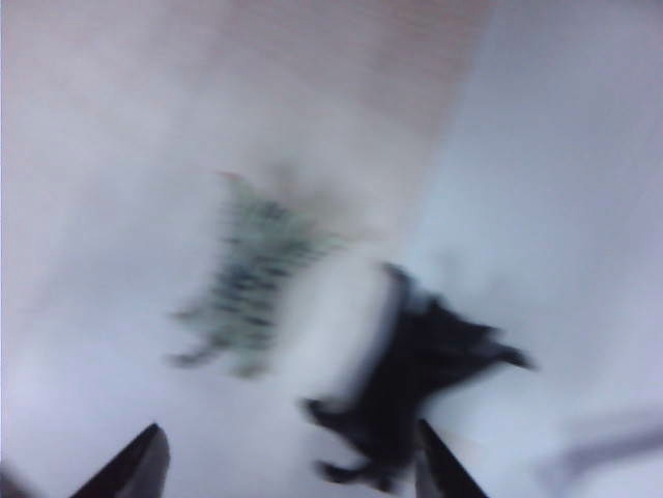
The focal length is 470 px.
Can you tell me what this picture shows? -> It is a blurry view of a black animal-like figure and a green one with dark markings, with a white rounded object between them on a pale surface and dark gripper tips at the bottom edge.
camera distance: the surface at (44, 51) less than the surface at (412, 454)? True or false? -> False.
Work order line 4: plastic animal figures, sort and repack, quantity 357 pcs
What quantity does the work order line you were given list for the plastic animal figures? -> 357 pcs
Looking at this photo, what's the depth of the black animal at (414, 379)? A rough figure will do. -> ~135 millimeters.
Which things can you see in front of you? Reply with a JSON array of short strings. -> ["black animal-shaped figure", "green figure with dark markings", "white rounded object", "pale surface", "dark gripper fingers"]
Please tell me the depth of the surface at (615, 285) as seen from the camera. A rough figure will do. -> ~121 millimeters.
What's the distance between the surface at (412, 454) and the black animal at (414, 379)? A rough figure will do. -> ~22 millimeters.
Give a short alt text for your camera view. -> Blurry view of small animal-like figures
